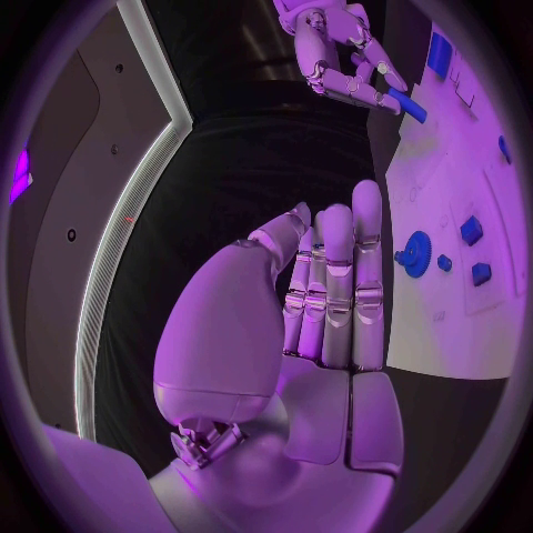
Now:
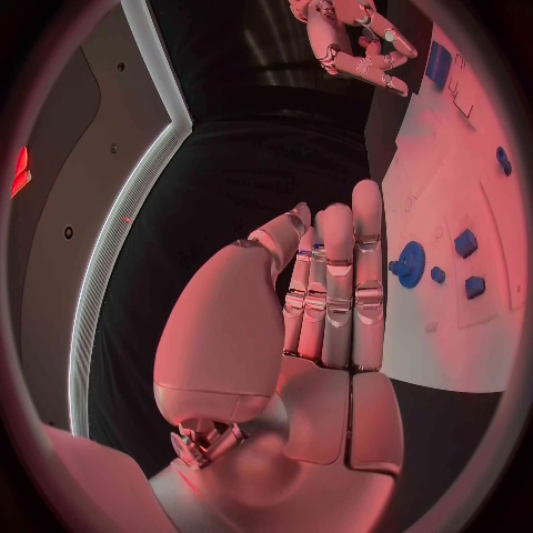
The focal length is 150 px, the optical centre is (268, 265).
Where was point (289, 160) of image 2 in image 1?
[291, 154]
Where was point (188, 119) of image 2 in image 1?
[188, 117]
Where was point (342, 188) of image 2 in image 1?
[346, 181]
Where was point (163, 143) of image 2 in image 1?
[164, 142]
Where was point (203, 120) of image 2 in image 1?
[204, 118]
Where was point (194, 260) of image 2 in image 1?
[198, 257]
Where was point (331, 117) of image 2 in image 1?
[332, 110]
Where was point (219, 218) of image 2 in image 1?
[221, 214]
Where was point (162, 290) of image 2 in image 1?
[166, 288]
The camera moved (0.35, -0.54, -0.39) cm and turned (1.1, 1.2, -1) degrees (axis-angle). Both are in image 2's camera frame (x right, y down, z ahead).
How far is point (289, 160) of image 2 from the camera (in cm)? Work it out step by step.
Match in image 1: (291, 154)
Lens distortion: too large to triangulate
Depth by eye: about 86.0 cm
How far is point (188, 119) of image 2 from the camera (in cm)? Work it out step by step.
Match in image 1: (188, 117)
Lens distortion: too large to triangulate
Depth by eye: about 126.0 cm
